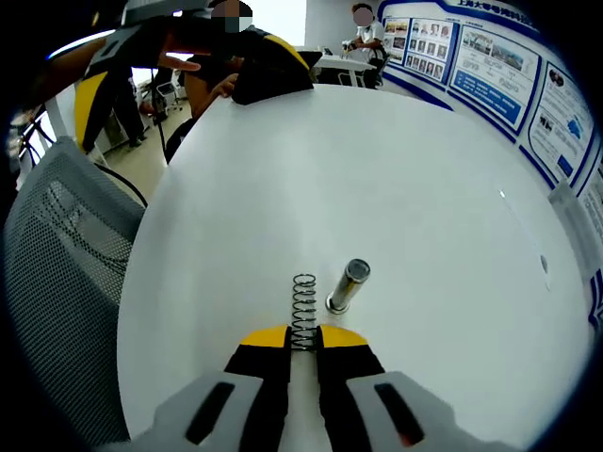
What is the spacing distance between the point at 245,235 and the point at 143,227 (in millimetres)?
128

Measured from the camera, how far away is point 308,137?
0.268 m

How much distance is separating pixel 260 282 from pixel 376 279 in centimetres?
8.8

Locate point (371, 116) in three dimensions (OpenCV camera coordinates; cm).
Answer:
(13.7, -24.1, 34.3)

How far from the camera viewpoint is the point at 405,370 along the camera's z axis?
10.2 centimetres

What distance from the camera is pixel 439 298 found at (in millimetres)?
133

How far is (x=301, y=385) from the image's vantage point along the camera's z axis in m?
0.099

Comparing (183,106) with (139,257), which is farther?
(183,106)

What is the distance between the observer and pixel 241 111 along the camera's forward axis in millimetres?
343

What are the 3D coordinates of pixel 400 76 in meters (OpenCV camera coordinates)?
(1.651, -2.697, 2.328)

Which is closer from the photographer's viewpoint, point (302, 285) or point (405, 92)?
point (302, 285)

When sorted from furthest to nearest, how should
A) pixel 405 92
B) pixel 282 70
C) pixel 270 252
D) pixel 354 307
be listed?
pixel 405 92 > pixel 282 70 > pixel 270 252 > pixel 354 307

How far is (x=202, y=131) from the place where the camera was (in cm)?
29.3

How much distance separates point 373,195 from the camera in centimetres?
19.9

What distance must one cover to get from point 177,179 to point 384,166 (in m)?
0.268

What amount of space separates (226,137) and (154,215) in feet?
0.544

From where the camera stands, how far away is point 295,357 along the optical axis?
111mm

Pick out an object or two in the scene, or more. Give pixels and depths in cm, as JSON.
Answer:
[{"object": "metal pin", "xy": [348, 285], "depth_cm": 8.7}, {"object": "white table", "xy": [424, 188], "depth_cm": 21.2}, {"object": "spring", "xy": [301, 312], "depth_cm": 12.9}]
